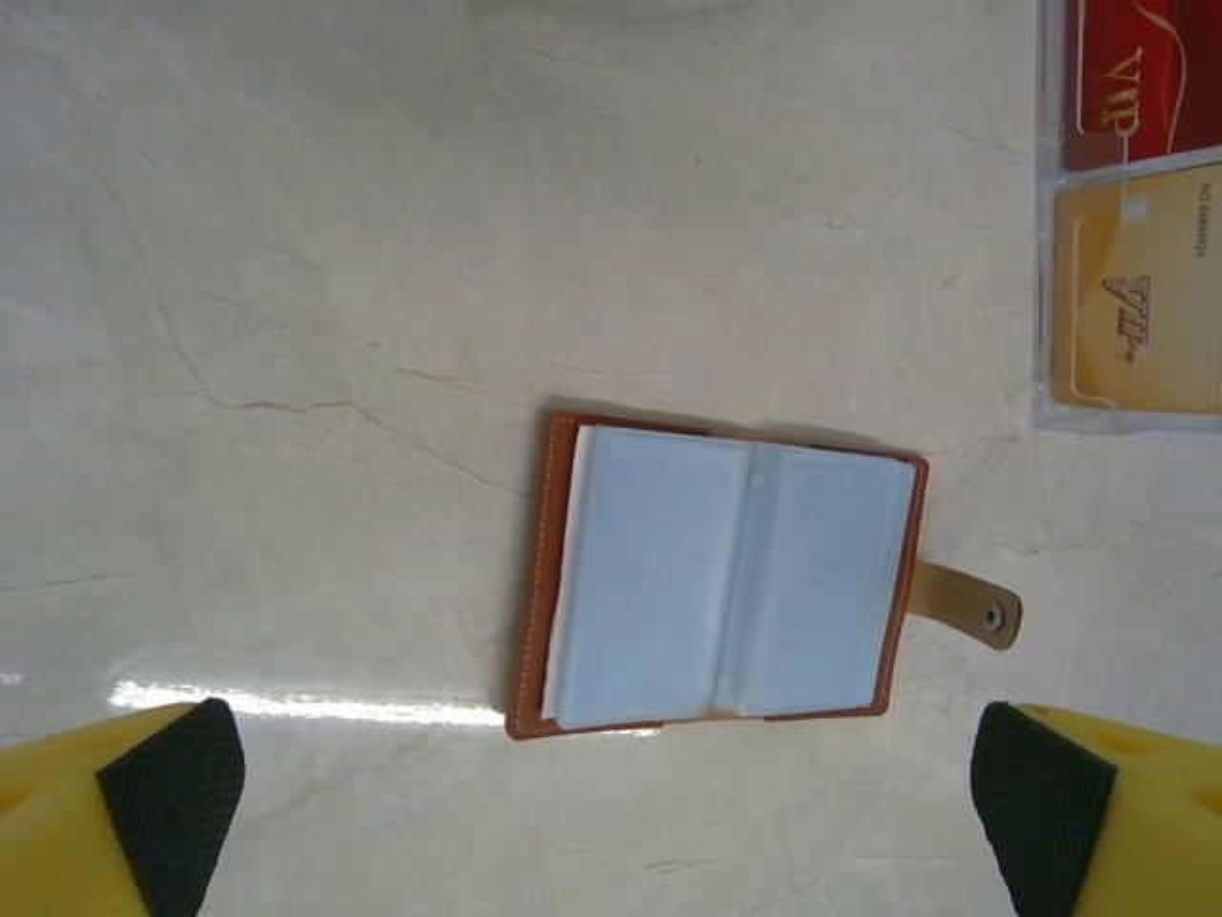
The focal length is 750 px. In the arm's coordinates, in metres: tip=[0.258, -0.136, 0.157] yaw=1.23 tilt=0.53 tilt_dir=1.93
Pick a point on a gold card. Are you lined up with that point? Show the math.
Gold card: pixel (1140, 287)
Where the gripper would land: (406, 528)
Error right in the picture: about 0.267 m
Error up in the picture: about 0.075 m
Picture right, in the arm's axes = (cos(yaw), sin(yaw)) = (cos(1.23), sin(1.23)) = (0.334, 0.942)
Picture up, in the arm's axes = (-sin(yaw), cos(yaw)) = (-0.942, 0.334)
Move = error right * picture right + error up * picture up = 0.267 * (0.334, 0.942) + 0.075 * (-0.942, 0.334) = (0.019, 0.277) m
Target = tip + move = (0.258, -0.136) + (0.019, 0.277) = (0.277, 0.141) m
Length of the move = sqrt(0.019^2 + 0.277^2) = 0.278 m
Lined up (within 0.02 m)? 0.278 >= 0.02, so no
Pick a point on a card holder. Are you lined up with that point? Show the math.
Card holder: pixel (736, 574)
Where the gripper would land: (406, 528)
Error right in the picture: about 0.107 m
Error up in the picture: about -0.024 m
Picture right, in the arm's axes = (cos(yaw), sin(yaw)) = (cos(1.23), sin(1.23)) = (0.334, 0.942)
Picture up, in the arm's axes = (-sin(yaw), cos(yaw)) = (-0.942, 0.334)
Move = error right * picture right + error up * picture up = 0.107 * (0.334, 0.942) + (-0.024) * (-0.942, 0.334) = (0.058, 0.093) m
Target = tip + move = (0.258, -0.136) + (0.058, 0.093) = (0.316, -0.043) m
Length of the move = sqrt(0.058^2 + 0.093^2) = 0.110 m
Lined up (within 0.02 m)? 0.110 >= 0.02, so no
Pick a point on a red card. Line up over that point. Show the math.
Red card: pixel (1146, 86)
Where the gripper would land: (406, 528)
Error right in the picture: about 0.259 m
Error up in the picture: about 0.145 m
Picture right, in the arm's axes = (cos(yaw), sin(yaw)) = (cos(1.23), sin(1.23)) = (0.334, 0.942)
Picture up, in the arm's axes = (-sin(yaw), cos(yaw)) = (-0.942, 0.334)
Move = error right * picture right + error up * picture up = 0.259 * (0.334, 0.942) + 0.145 * (-0.942, 0.334) = (-0.050, 0.292) m
Target = tip + move = (0.258, -0.136) + (-0.050, 0.292) = (0.208, 0.156) m
Length of the move = sqrt((-0.050)^2 + 0.292^2) = 0.296 m
Lined up before the move (within 0.02 m)? 0.296 >= 0.02, so no
